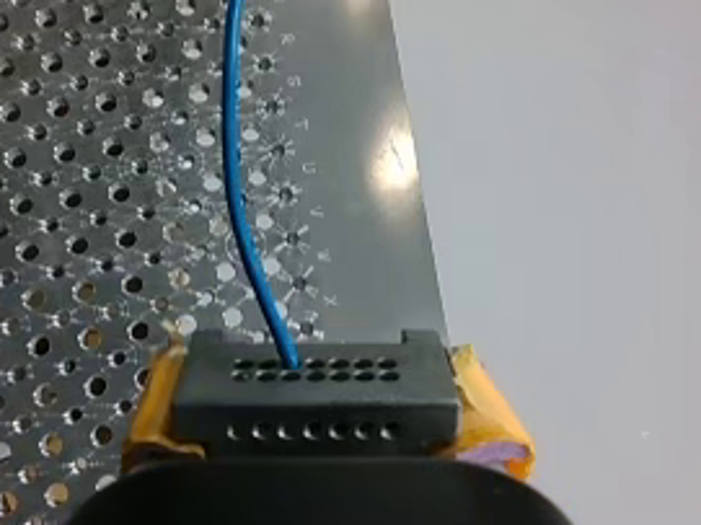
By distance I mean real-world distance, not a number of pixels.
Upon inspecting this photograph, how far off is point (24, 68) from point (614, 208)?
0.276m

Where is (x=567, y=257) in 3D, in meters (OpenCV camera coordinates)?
(0.102, -0.002, 0.373)

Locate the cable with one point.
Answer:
(236,156)

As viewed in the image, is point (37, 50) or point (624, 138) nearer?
point (37, 50)

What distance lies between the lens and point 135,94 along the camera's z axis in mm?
333

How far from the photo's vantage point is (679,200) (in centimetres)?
38.8

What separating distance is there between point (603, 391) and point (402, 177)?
138 mm

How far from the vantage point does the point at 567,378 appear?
0.368 m

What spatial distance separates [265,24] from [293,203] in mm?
82

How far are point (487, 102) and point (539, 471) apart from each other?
17.2cm

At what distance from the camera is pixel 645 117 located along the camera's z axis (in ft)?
1.273

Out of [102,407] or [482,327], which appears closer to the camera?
[102,407]

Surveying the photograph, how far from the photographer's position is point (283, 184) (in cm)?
33.9

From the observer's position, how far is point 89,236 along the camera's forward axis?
32.1 centimetres

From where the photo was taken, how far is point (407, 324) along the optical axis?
34.1cm

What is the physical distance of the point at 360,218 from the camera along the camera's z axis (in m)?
0.344

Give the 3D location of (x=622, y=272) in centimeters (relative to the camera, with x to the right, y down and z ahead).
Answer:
(12.8, 0.5, 37.9)

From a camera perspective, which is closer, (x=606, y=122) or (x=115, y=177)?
(x=115, y=177)
